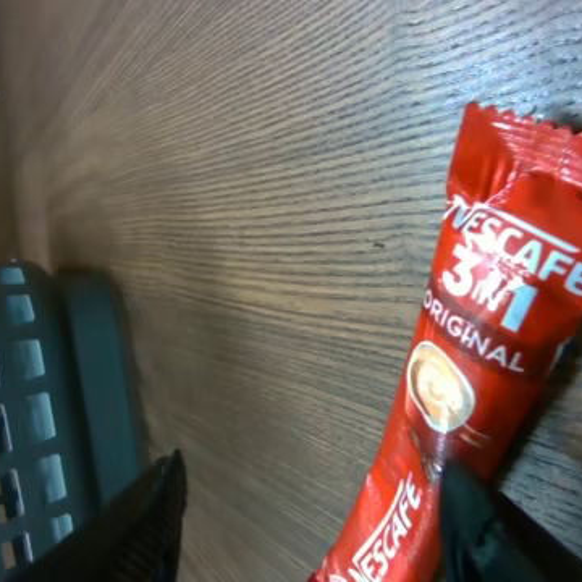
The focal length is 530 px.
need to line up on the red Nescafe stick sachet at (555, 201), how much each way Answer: The gripper is lined up with the red Nescafe stick sachet at (555, 201) once it moves 4cm to the right and 5cm up.
